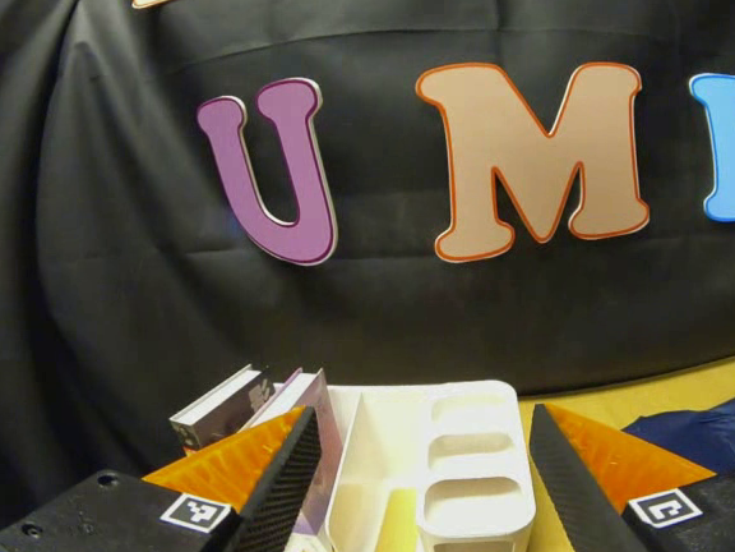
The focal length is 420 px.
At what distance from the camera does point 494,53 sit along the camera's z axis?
0.511m

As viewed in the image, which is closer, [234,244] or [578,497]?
[578,497]

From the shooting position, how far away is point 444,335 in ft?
2.087

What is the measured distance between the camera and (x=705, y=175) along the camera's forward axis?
0.490 m

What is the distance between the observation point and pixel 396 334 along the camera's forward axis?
2.135 feet

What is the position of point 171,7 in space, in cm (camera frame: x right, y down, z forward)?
(-44.0, -60.3, 59.9)

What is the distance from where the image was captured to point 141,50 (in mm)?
623

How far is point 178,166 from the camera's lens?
0.650m

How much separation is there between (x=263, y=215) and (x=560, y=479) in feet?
1.978

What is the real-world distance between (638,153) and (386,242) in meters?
0.431

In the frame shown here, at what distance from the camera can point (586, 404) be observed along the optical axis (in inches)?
24.65

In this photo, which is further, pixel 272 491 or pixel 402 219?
pixel 402 219

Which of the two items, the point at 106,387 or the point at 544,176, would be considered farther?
the point at 106,387

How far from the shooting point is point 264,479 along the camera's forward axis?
3.77 inches

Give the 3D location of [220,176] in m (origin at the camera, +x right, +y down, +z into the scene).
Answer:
(-0.253, -0.181, 0.638)

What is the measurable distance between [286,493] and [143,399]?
82.8cm

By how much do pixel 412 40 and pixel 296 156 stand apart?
0.907 feet

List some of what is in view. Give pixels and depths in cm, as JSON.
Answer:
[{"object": "white plastic desktop bookshelf", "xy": [429, 486], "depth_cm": 34.1}]
